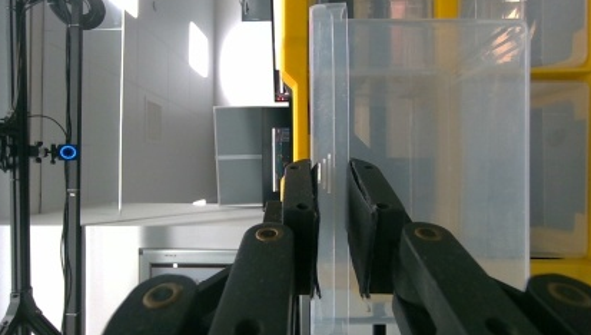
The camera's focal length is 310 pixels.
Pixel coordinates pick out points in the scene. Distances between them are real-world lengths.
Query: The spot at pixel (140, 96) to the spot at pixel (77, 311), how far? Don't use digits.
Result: One hundred ninety-nine centimetres
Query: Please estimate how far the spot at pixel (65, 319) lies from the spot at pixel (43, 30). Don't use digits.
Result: One hundred eighty-one centimetres
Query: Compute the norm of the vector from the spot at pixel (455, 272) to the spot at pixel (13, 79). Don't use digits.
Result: One hundred sixty-seven centimetres
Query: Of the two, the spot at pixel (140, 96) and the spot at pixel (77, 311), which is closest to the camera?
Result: The spot at pixel (77, 311)
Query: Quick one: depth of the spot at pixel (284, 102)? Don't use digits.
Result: One hundred eighty-two centimetres
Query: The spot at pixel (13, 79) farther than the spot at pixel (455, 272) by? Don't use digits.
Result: One hundred sixteen centimetres
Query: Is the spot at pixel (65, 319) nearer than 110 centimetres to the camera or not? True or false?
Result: False
